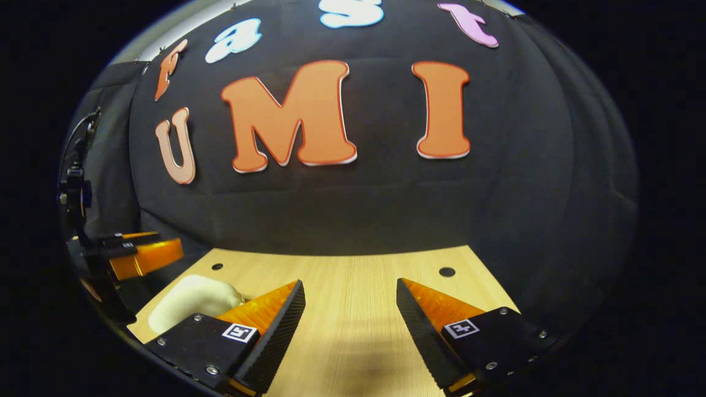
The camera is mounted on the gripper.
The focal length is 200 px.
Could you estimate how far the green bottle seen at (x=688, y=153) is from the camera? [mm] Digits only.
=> Green bottle not found.
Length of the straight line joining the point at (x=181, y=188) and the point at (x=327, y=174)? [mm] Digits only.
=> 584
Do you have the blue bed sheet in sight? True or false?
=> False.
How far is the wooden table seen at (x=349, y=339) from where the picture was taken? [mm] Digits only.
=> 331
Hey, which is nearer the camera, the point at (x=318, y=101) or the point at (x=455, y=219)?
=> point at (x=318, y=101)
